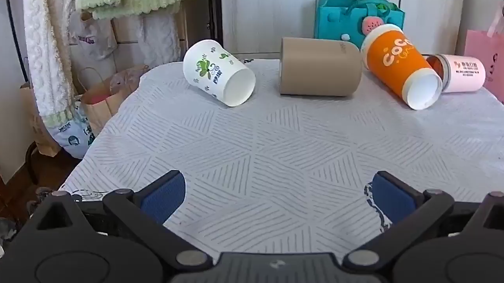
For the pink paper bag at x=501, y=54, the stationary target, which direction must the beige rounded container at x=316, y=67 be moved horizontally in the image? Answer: Right.
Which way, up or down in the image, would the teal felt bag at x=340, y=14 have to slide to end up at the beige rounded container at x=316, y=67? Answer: Down.
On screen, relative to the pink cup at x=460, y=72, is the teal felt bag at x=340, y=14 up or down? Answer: Up.
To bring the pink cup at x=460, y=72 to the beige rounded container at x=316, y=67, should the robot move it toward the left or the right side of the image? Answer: Left.
